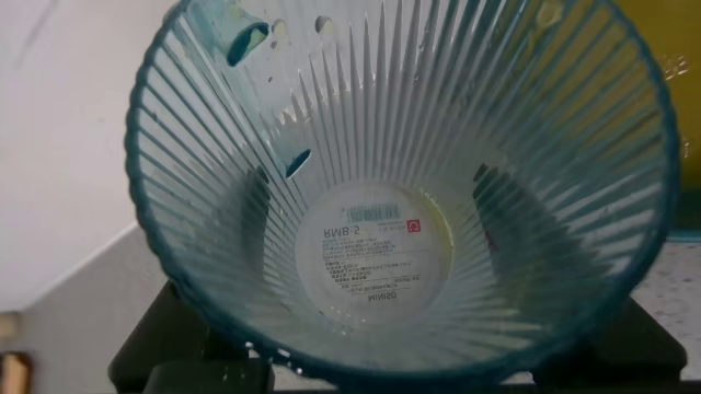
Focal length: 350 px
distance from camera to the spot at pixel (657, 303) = 20.4 centimeters.
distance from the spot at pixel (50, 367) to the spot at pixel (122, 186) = 55.0 centimeters.
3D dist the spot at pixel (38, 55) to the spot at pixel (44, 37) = 2.1 centimeters.
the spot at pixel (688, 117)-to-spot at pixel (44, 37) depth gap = 7.9 centimeters.
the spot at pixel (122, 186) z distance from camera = 48.6 centimeters.
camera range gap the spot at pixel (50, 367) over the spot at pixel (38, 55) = 45.1 centimeters.
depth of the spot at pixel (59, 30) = 27.7 centimeters.
